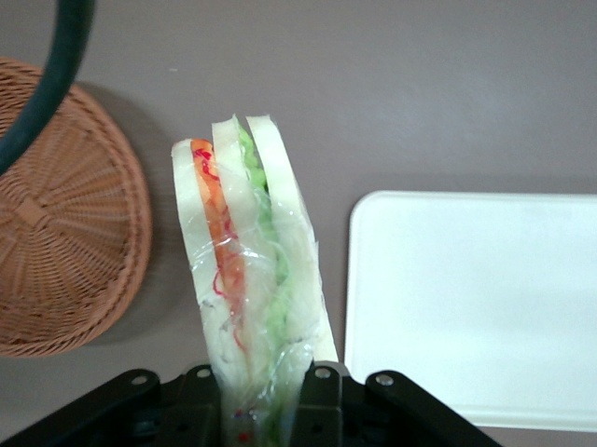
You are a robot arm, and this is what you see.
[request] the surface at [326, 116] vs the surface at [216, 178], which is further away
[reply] the surface at [326, 116]
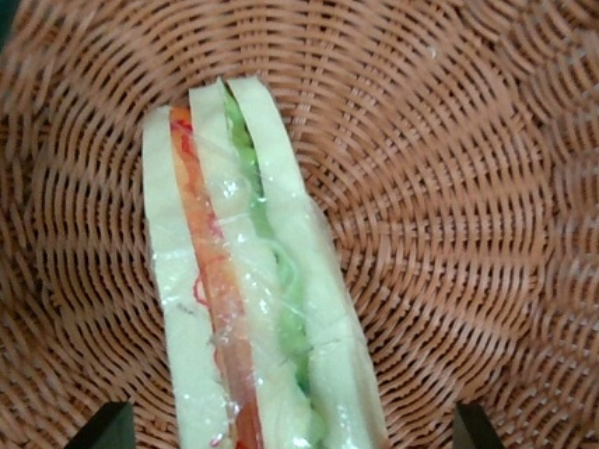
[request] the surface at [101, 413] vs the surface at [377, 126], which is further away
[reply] the surface at [377, 126]
